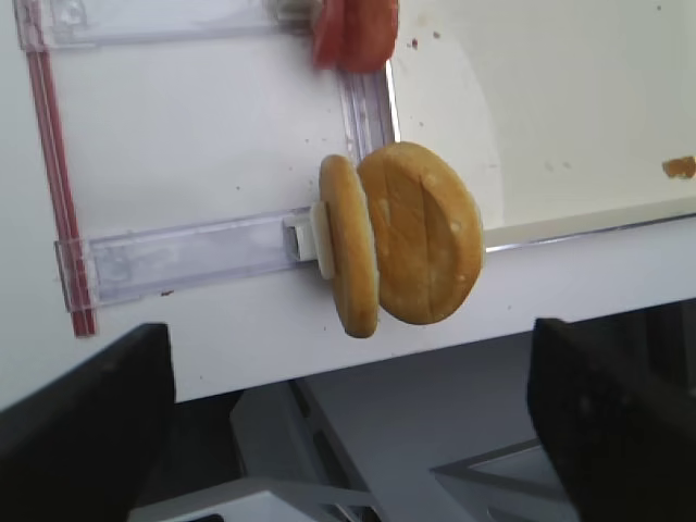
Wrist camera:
- the surface at [467, 38] compared to the surface at [596, 475], nearer: the surface at [596, 475]
- est. distance the surface at [467, 38] to the surface at [596, 475]: 11.5 inches
- the surface at [656, 387] camera distance: 3.4 inches
- the surface at [276, 307] depth from viewpoint: 12.5 inches
- the surface at [561, 163] compared to the surface at [612, 370], nearer: the surface at [612, 370]
